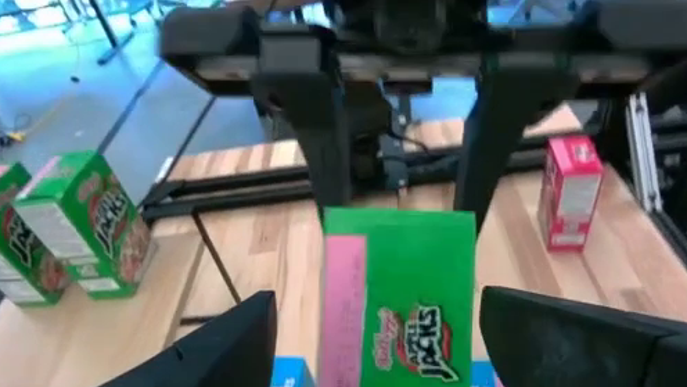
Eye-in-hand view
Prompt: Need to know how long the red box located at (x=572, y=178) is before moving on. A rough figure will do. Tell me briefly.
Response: 5 inches or so.

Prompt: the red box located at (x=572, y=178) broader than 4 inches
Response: no

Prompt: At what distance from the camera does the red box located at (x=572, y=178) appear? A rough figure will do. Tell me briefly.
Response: About 19 inches.

